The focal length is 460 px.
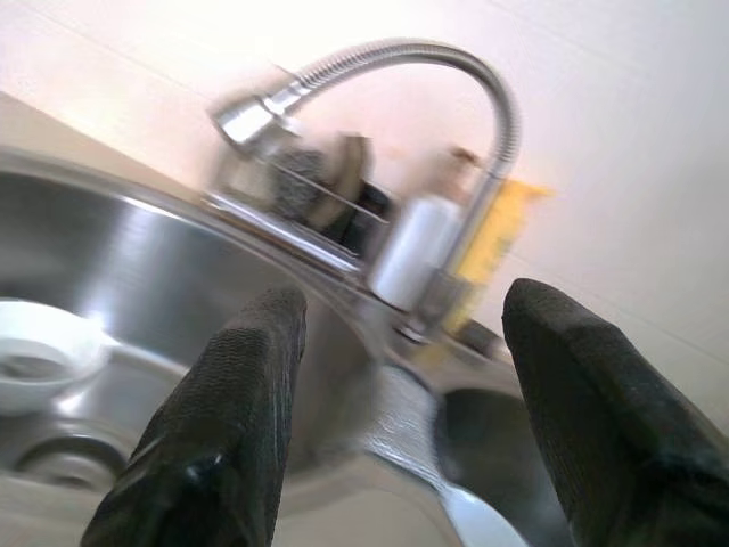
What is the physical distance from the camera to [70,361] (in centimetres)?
41.2

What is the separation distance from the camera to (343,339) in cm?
42.4

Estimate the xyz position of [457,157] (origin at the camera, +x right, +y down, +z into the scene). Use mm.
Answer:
(103, -119, 508)

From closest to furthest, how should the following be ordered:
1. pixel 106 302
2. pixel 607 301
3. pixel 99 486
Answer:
pixel 99 486
pixel 106 302
pixel 607 301

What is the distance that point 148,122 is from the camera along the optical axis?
58.1cm

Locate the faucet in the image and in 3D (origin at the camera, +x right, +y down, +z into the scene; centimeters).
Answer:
[376, 58], at (1.0, -15.5, 34.6)

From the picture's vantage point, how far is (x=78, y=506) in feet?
0.471

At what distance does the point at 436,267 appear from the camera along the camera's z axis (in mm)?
465

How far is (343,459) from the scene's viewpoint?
9.44 inches

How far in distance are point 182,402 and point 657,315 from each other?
0.621 m

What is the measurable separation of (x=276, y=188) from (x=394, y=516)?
0.389 metres

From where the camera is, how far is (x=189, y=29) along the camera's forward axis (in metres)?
0.556

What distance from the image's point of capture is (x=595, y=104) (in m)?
0.519

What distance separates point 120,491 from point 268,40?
0.579 m

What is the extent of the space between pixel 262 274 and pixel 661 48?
0.496 m

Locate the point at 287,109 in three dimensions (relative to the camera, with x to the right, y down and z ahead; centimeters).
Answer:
(-5.3, -11.0, 32.5)

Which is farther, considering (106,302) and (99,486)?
(106,302)

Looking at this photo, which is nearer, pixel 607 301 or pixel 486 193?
pixel 486 193
